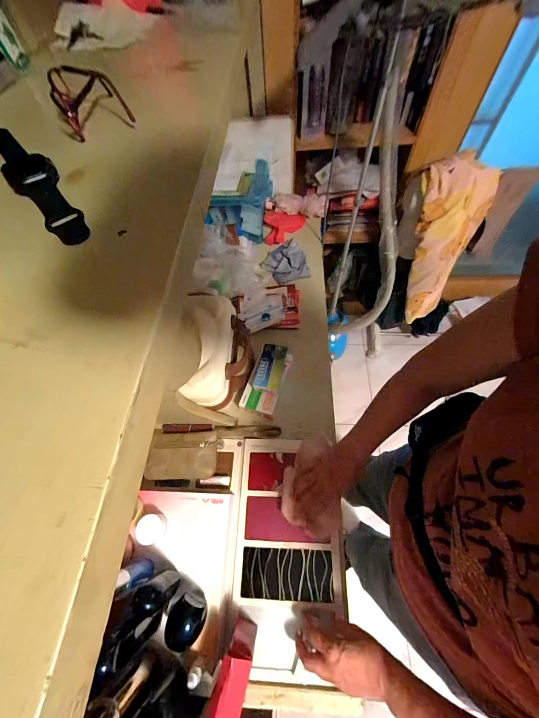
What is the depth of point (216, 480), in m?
0.604
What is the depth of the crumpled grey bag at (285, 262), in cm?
94.3
